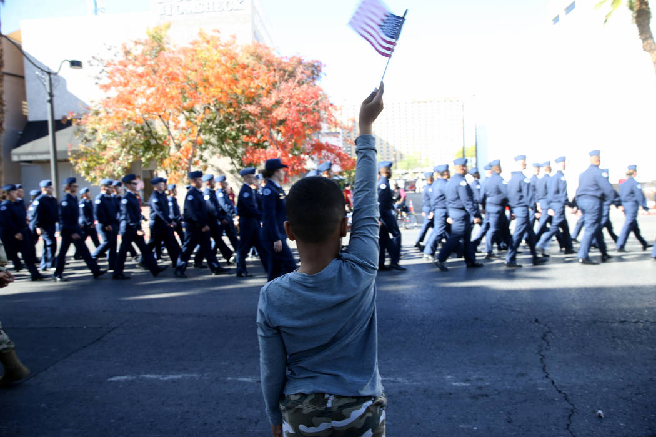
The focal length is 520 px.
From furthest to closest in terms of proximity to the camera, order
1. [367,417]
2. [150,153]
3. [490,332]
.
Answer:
1. [150,153]
2. [490,332]
3. [367,417]

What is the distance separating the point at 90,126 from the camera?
885 inches

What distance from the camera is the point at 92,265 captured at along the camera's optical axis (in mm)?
9641

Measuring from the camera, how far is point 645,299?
6590 mm

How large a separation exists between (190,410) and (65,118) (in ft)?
102

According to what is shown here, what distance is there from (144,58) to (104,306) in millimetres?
14173

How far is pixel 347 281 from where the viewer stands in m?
1.68

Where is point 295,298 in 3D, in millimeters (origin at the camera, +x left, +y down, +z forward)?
(103, 254, 1654)

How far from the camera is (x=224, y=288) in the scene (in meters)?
8.37

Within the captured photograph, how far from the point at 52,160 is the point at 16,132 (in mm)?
20116

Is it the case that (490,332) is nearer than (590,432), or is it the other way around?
(590,432)

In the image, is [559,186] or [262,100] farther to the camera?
[262,100]

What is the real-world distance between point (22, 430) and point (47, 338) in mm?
2348

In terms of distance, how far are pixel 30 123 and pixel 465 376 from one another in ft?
116

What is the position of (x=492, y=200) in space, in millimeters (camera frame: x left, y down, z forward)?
(-3168, -344, 10016)

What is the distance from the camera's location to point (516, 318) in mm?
5863

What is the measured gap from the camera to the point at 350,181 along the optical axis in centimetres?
3853

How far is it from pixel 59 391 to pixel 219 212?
774 cm

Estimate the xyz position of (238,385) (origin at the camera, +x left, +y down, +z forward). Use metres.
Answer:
(0.71, 1.33, 4.14)

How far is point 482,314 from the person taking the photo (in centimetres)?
608

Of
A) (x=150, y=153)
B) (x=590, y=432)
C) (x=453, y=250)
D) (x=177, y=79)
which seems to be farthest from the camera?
(x=150, y=153)

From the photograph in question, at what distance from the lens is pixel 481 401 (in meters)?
3.71

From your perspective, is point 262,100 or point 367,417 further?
point 262,100
